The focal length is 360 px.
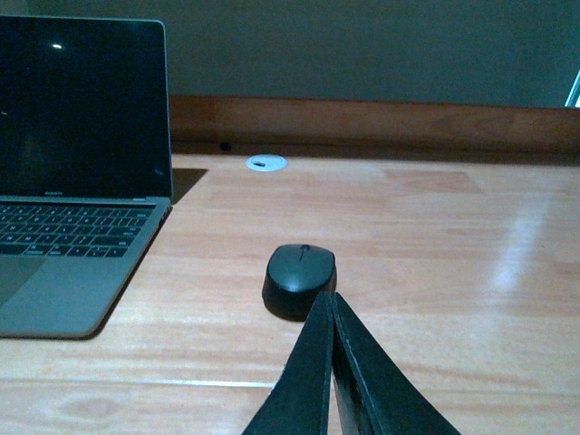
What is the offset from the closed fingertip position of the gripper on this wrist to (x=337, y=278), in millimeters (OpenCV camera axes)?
(36, 30, 236)

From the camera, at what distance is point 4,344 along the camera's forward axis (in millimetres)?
263

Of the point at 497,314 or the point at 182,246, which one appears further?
the point at 182,246

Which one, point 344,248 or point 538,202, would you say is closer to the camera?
point 344,248

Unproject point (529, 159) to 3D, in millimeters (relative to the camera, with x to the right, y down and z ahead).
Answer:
(401, -104, 599)

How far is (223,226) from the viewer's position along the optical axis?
412 millimetres

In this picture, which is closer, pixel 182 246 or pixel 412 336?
pixel 412 336

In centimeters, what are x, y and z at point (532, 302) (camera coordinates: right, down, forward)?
(21.0, 7.0, 31.0)

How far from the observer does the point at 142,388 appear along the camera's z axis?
23.5 cm

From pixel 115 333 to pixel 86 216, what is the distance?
18.8cm

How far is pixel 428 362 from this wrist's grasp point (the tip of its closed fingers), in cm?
19.7

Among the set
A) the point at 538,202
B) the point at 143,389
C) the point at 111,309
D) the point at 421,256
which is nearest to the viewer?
the point at 143,389

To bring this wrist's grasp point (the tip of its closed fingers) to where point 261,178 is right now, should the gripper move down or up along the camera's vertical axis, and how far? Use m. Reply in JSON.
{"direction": "up", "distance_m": 0.086}

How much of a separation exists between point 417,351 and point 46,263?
0.333 metres

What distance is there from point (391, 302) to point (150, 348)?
0.642ft

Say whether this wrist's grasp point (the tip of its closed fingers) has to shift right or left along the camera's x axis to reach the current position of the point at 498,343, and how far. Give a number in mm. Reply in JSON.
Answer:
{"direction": "right", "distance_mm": 150}

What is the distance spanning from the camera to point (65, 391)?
232mm

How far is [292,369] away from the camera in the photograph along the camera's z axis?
6.9 cm

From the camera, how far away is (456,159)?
0.597 metres

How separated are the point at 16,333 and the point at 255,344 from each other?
0.580 feet

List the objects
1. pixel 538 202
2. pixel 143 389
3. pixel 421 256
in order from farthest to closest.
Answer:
pixel 538 202, pixel 421 256, pixel 143 389

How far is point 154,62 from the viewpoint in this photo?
0.405 m

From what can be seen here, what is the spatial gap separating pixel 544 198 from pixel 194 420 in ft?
1.640

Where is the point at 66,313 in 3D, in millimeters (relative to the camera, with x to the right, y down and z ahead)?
(-175, 71, 279)

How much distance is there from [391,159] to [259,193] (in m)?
0.243

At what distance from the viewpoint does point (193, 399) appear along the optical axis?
23.0cm

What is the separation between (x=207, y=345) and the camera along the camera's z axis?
26.7 centimetres
